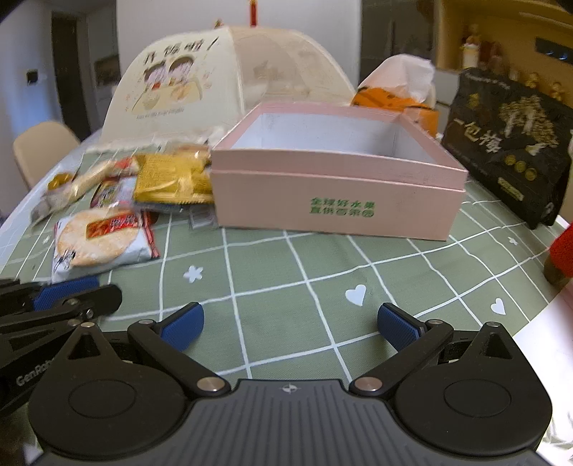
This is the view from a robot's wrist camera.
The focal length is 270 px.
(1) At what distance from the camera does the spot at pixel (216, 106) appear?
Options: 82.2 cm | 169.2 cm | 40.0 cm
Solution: 40.0 cm
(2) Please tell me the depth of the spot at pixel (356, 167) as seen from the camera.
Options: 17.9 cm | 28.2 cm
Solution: 17.9 cm
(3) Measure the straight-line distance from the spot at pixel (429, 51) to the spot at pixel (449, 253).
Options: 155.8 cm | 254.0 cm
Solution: 155.8 cm
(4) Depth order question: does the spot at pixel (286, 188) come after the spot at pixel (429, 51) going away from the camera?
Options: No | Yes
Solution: No
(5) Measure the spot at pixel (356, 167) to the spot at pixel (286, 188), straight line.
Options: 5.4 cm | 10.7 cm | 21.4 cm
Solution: 5.4 cm
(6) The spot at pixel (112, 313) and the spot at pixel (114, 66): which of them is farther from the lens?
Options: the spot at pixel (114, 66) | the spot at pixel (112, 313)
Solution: the spot at pixel (114, 66)
